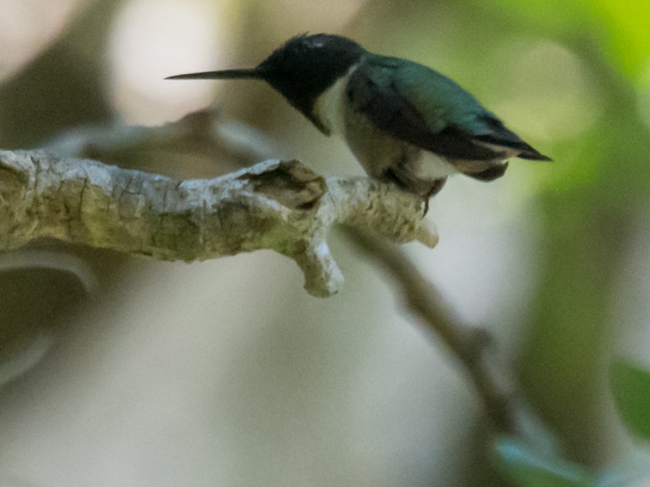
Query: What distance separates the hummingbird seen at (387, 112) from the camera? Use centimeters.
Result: 24.4 cm or so.
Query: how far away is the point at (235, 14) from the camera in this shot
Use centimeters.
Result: The depth is 34.7 cm.
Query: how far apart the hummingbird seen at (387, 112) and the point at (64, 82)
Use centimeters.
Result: Approximately 10.6 cm.
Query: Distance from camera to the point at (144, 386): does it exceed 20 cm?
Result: yep
